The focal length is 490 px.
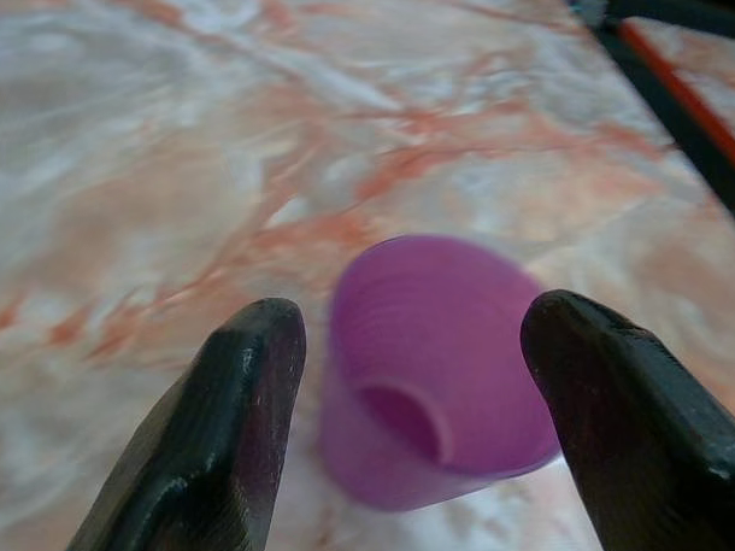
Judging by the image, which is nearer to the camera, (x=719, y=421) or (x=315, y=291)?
(x=719, y=421)

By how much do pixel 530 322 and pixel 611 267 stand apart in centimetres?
23.4

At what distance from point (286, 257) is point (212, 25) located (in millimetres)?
238

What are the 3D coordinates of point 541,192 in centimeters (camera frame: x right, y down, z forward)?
(12.1, -5.8, 33.7)

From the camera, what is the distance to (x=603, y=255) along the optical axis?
309 mm

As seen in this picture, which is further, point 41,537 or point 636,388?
point 41,537

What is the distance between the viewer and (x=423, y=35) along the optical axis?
0.457 m

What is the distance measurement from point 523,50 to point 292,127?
0.308 metres

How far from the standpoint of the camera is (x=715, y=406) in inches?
2.44

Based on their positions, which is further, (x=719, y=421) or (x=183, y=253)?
(x=183, y=253)

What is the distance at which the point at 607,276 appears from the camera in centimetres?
29.6

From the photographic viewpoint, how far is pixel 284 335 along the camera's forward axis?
87 millimetres

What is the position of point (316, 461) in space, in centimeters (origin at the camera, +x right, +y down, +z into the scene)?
(-2.0, 7.1, 18.5)

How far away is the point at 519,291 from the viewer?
149 millimetres

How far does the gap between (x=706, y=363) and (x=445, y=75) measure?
29.4cm

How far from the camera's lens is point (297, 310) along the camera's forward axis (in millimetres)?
102

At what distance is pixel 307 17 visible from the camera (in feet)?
1.385

